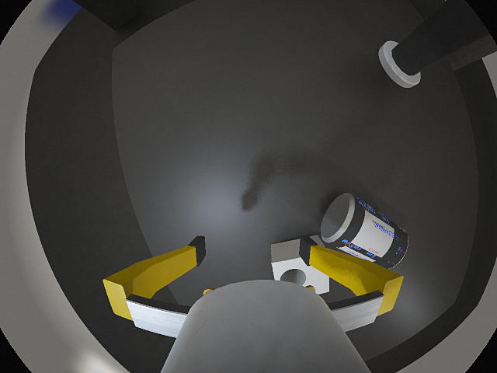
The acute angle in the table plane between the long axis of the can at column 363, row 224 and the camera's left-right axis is 27°.
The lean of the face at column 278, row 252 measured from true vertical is 0°.
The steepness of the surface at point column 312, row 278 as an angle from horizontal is 0°.
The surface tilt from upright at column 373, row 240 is 90°.
